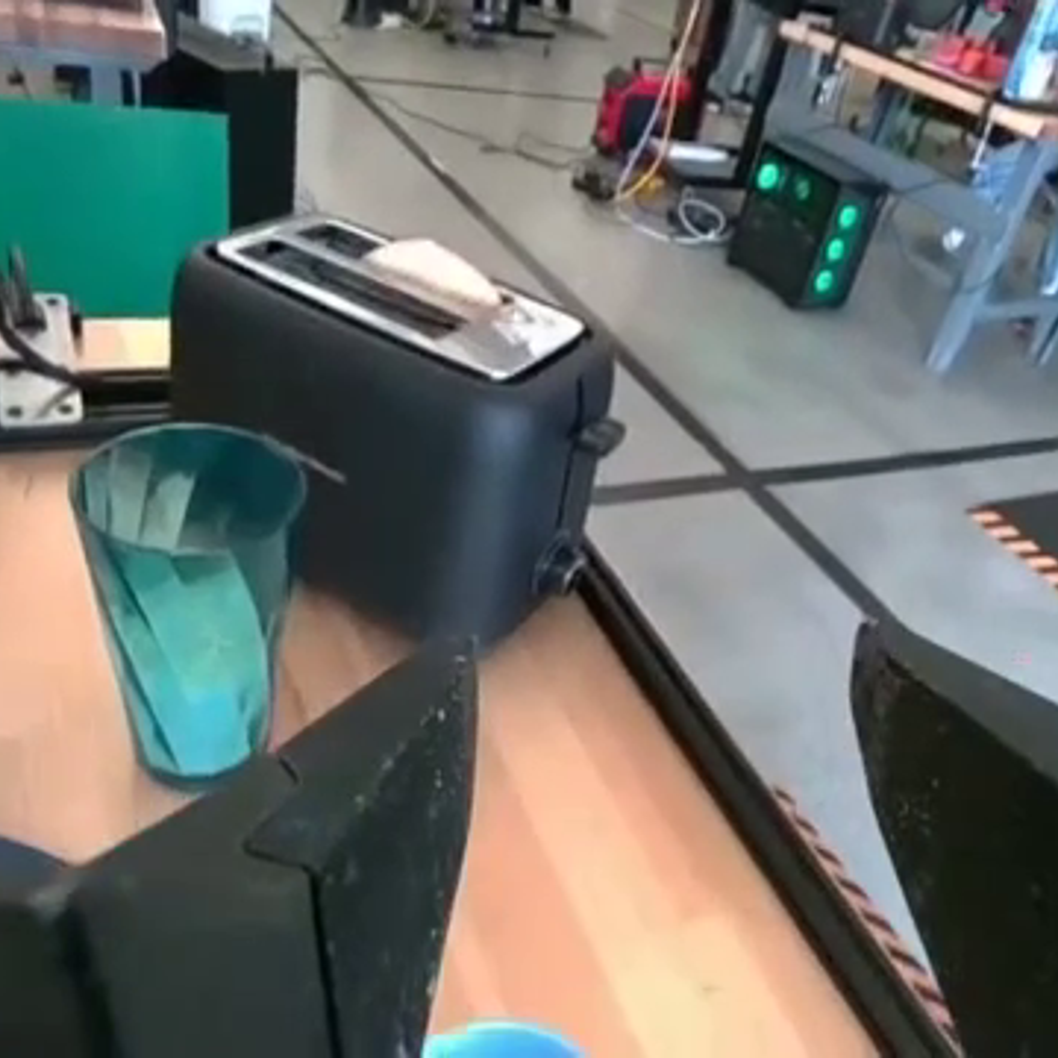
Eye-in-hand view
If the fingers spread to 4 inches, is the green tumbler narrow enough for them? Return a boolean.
True
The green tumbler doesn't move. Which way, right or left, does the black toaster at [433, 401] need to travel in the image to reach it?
Left
